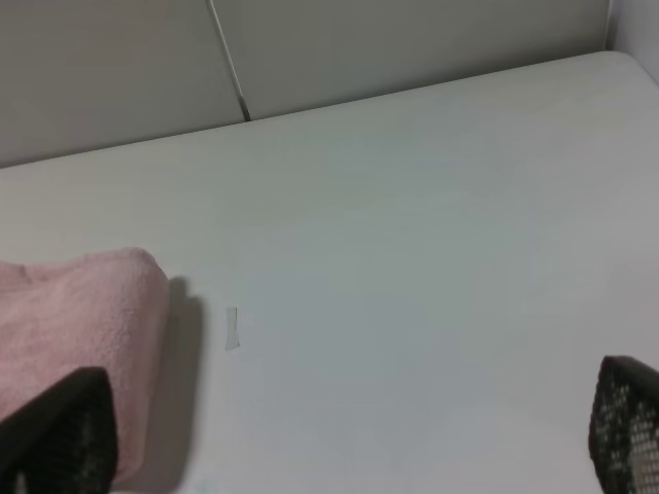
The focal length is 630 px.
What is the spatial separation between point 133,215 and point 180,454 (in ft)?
0.90

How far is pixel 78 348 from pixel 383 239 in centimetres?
24.7

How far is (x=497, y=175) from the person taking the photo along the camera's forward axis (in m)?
0.55

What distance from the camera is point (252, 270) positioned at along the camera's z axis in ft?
1.73

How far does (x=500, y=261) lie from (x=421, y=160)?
0.15 meters

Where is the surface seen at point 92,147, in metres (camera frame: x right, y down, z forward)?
(-0.275, -0.117, 0.728)

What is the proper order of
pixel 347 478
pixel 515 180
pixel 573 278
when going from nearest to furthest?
pixel 347 478
pixel 573 278
pixel 515 180

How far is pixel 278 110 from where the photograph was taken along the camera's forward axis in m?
0.71

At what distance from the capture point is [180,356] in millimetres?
477

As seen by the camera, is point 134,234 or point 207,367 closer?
point 207,367

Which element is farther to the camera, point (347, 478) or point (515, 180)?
point (515, 180)

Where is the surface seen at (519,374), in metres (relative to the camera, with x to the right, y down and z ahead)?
(0.122, 0.081, 0.411)

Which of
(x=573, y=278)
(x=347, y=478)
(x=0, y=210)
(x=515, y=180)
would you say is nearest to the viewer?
(x=347, y=478)

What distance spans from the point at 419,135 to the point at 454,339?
0.25m

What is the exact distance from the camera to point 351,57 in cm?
66.7

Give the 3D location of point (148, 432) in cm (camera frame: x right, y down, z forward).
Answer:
(-12.6, 12.6, 43.5)

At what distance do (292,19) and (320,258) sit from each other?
0.27 meters

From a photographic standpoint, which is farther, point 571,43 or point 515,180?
point 571,43

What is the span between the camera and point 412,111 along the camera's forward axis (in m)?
0.65

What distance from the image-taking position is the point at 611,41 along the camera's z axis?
0.68 metres

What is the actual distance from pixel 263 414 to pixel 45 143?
1.533 ft

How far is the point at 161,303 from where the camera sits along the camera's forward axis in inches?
18.94

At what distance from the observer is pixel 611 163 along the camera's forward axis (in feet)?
1.76
